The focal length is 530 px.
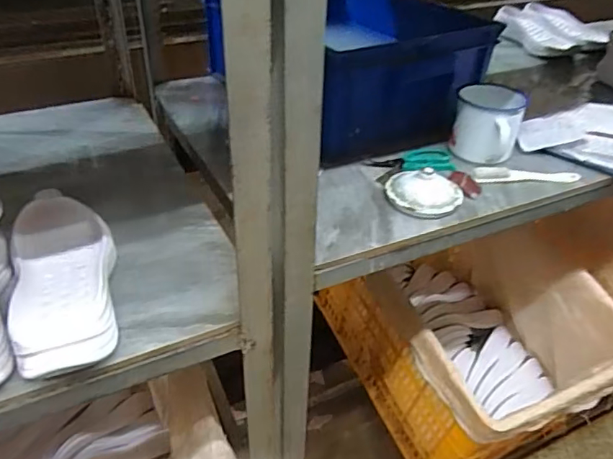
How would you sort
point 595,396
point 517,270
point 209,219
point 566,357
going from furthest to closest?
1. point 517,270
2. point 566,357
3. point 595,396
4. point 209,219

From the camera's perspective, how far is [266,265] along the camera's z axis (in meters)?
0.537

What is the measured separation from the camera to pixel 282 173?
520 millimetres

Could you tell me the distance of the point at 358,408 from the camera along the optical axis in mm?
1546

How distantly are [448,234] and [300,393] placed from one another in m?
0.287

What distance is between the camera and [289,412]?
683 millimetres

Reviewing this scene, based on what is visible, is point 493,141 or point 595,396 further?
point 595,396

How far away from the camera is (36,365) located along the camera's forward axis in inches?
18.22

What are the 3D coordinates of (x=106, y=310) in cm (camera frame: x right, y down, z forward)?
(-19.4, 7.9, 51.7)

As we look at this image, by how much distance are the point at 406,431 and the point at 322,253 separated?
0.856 meters

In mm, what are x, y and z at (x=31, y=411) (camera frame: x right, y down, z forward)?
(-255, 169, 493)

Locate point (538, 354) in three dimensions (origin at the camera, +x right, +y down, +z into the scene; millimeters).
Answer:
(612, 330, 1411)

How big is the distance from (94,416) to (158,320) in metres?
0.816

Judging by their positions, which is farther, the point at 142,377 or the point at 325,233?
the point at 325,233

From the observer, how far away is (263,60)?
1.303 ft

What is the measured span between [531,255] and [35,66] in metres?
1.636

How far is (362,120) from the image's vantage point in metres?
0.834

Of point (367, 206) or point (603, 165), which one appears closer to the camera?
point (367, 206)

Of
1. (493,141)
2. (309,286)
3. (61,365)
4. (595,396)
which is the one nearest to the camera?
(61,365)

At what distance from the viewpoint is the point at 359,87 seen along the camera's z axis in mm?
781

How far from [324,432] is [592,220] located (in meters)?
1.161

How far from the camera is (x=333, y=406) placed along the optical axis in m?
1.569

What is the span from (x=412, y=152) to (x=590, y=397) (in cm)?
67.3
